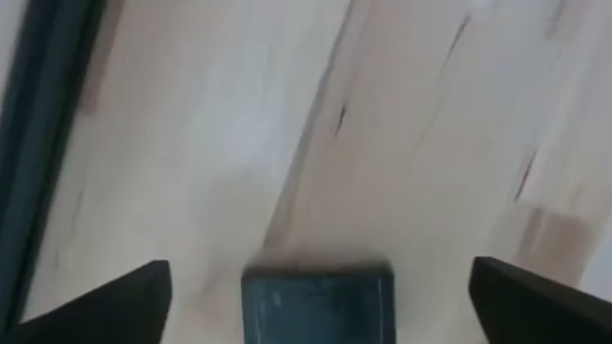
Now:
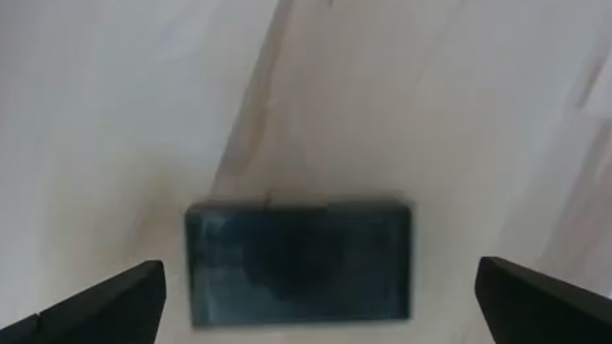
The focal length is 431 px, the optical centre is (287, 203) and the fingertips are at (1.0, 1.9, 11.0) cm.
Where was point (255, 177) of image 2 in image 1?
[287, 250]
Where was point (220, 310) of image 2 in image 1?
[265, 339]
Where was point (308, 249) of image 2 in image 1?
[323, 301]
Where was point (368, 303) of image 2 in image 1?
[366, 336]
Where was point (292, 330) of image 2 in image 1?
out of view
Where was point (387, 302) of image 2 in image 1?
[378, 335]
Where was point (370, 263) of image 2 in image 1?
[364, 311]
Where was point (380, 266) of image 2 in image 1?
[371, 313]
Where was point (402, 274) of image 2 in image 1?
[385, 318]
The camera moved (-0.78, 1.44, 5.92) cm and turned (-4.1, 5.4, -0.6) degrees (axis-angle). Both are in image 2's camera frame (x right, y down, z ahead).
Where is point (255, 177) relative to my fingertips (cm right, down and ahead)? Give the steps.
In image 1: (287, 250)
Lens distortion: small
With the camera's turn undone = (287, 250) rotated by (4.1, -5.4, 0.6) degrees = (246, 219)
Parallax in y = 219 − 177 = 42 px
Pixels from centre = 219 − 203 = 16 px
Depth = (focal length × move down − pixels from centre × move ahead) / parallax = (431 × 1.44 − 16 × 5.92) / 42 = (620.64 − 94.72) / 42 = 525.92 / 42 = 12.5 cm
Right of the camera = (x − centre x) × depth / focal length = (255 − 287) × 12.5 / 431 = -0.9 cm
Down from the camera = (y − centre y) × depth / focal length = (177 − 203) × 12.5 / 431 = -0.8 cm
Offset = (right, down, depth) − fingertips = (-0.9, -0.8, 12.5) − (1.0, 1.9, 11.0) = (-1.9, -2.7, 1.5) cm
Is that point where the fingertips would close? no
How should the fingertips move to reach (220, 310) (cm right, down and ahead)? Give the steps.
In image 1: (265, 339)
Lens distortion: small
With the camera's turn undone = (265, 339) rotated by (4.1, -5.4, 0.6) degrees = (224, 306)
Parallax in x = 224 − 220 = 4 px, too small to triangulate
Depth ≈ 11.6 cm
Right of the camera = (x − centre x) × depth / focal length = (220 − 287) × 11.6 / 431 = -1.8 cm
Down from the camera = (y − centre y) × depth / focal length = (310 − 203) × 11.6 / 431 = 2.9 cm
Offset = (right, down, depth) − fingertips = (-1.8, 2.9, 11.6) − (1.0, 1.9, 11.0) = (-2.8, 1.0, 0.6) cm
Is that point where the fingertips would close? maybe
